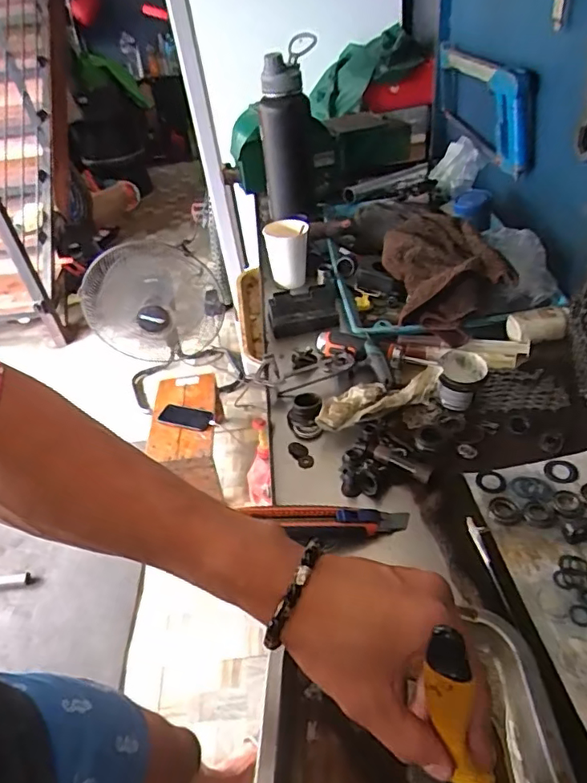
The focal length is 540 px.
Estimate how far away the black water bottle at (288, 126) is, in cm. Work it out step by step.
Edge pixels: (291, 37), (289, 219)
Physical size ≈ 33.4 cm
Size in pixels = √((291 - 289)² + (219 - 37)²) = 182 px
Depth = focal length · physical size / size in pixels = 540 · 33.4 / 182 = 99.1 cm
